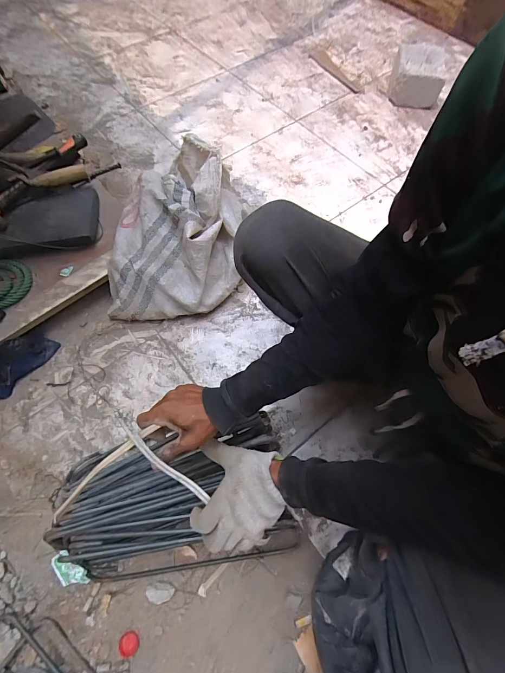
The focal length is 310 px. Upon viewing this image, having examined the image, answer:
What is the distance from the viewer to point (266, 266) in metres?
0.38

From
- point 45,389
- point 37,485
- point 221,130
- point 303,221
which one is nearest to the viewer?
point 303,221

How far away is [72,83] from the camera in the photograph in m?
1.15

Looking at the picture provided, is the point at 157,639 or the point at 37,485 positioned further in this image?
the point at 37,485

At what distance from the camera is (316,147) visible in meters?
0.99

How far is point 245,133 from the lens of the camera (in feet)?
3.35

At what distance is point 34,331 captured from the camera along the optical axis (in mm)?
696

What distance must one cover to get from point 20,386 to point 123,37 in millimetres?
1475

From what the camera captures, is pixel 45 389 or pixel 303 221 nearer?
pixel 303 221

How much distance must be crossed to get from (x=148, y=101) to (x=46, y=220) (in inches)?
26.66

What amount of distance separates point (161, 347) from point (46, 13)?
1.71 meters

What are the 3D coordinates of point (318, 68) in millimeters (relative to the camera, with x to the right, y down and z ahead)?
(251, -1014, 1174)

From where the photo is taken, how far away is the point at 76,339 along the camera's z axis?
726mm

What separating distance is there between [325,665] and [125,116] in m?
1.47

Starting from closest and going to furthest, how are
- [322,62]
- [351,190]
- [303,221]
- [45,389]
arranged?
1. [303,221]
2. [45,389]
3. [351,190]
4. [322,62]

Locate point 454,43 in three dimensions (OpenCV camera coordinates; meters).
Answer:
(0.773, -1.124, 1.189)

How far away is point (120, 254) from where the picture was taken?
0.69 m

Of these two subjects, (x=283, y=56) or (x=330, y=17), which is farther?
(x=330, y=17)

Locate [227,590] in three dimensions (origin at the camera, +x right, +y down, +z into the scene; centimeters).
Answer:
(-4.3, 43.9, 53.7)

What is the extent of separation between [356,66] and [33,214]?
1253 millimetres

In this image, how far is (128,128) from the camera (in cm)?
103.2

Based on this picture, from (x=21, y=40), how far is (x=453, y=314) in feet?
6.19

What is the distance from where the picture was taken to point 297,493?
39.3 cm
